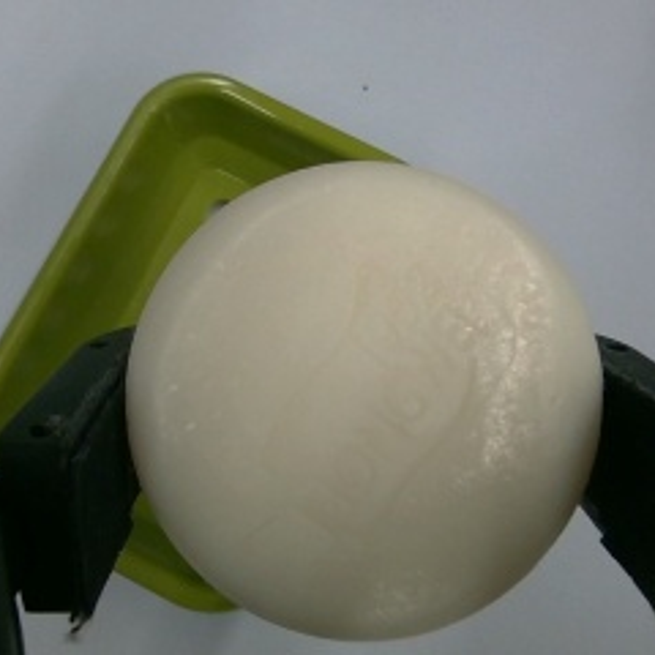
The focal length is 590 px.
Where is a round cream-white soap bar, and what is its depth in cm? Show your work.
Pixel: (364, 391)
Edges: (129, 401), (599, 401)
Size in the image = 599 - 129 = 470 px
Actual size ~ 6.1 cm
Distance = focal length * actual size / size in the image = 590 * 6.1 / 470 = 7.7 cm
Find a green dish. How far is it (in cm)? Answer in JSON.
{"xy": [211, 140], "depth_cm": 18.2}
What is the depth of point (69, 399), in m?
0.07
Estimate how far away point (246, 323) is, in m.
0.07
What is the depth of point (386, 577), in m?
0.07
